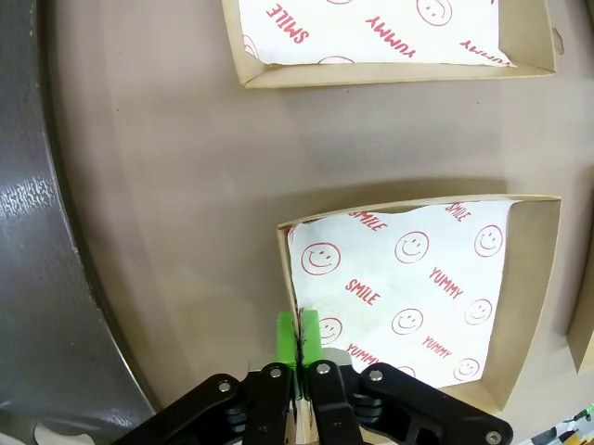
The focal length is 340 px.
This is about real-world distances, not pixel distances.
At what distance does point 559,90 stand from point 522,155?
1.86 inches

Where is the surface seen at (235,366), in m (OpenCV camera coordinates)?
(-0.034, 0.079, 0.176)

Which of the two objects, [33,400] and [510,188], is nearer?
[510,188]

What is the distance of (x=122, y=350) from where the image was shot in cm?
16.9

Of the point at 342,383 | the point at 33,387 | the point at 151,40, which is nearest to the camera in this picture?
the point at 342,383

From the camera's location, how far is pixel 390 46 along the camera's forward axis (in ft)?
0.409

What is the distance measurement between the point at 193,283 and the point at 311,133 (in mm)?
91

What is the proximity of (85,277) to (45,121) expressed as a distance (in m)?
0.084

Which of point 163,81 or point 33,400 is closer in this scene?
point 163,81

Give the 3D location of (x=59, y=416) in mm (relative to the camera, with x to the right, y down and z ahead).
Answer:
(-200, 160, 199)

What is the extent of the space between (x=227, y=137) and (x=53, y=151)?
0.091m

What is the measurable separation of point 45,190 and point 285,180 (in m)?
0.124

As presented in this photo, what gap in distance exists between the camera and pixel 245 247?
0.503 feet

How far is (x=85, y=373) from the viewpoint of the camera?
0.179 meters

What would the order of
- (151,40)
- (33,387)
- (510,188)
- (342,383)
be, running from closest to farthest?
(342,383) → (151,40) → (510,188) → (33,387)

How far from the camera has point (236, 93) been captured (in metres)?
0.131

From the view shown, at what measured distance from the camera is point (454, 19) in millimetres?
120

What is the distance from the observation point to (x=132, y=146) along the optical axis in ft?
0.447

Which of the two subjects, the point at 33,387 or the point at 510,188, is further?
the point at 33,387

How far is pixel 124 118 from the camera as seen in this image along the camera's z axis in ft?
0.434

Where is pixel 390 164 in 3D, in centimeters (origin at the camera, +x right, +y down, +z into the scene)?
(4.1, -2.8, 14.3)

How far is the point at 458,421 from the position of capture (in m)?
0.072

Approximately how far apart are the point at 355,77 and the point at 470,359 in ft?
0.545
